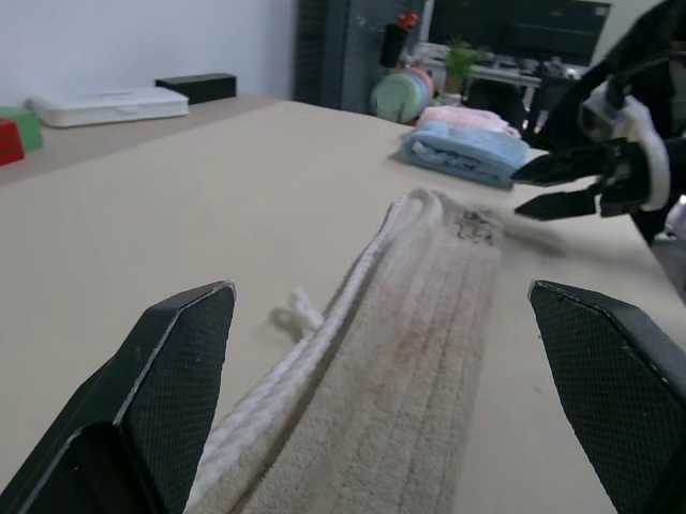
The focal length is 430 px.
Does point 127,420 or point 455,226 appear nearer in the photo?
point 127,420

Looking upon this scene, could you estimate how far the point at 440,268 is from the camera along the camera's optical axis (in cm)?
33.1

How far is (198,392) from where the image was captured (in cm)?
7.9

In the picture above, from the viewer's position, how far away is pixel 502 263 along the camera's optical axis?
35.3 cm

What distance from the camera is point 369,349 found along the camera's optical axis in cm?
23.8

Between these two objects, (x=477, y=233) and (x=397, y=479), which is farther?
(x=477, y=233)

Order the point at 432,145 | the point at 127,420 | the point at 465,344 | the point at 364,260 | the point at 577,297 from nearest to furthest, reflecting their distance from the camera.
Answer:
the point at 127,420
the point at 577,297
the point at 465,344
the point at 364,260
the point at 432,145

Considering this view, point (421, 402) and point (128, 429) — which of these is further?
point (421, 402)

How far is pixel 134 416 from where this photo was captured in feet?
0.190

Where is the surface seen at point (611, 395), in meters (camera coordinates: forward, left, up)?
(0.071, -0.046, -0.024)

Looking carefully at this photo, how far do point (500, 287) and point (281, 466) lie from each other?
217 millimetres

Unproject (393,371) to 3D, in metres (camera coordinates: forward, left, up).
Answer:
(0.226, -0.027, -0.061)

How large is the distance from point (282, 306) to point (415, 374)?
0.301ft

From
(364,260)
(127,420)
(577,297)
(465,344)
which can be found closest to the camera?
(127,420)

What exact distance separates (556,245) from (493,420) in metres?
0.249

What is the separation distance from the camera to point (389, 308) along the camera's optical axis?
27.5 centimetres

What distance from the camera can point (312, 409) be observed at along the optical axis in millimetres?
194

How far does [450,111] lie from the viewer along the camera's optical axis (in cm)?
69.1

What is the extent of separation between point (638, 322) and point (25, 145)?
576 mm

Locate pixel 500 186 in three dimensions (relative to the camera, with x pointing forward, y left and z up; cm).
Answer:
(54.0, -20.0, 9.1)

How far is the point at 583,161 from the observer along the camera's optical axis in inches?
13.95

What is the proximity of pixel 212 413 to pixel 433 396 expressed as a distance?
0.151 meters

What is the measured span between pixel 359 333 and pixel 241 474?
0.106 meters
